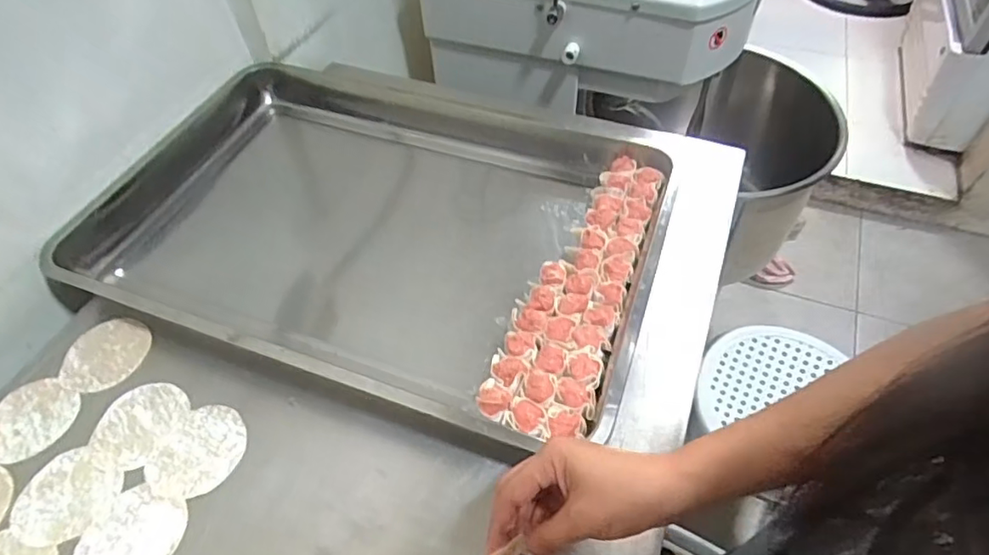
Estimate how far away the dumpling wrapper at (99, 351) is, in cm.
55.2
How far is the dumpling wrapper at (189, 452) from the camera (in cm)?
49.6
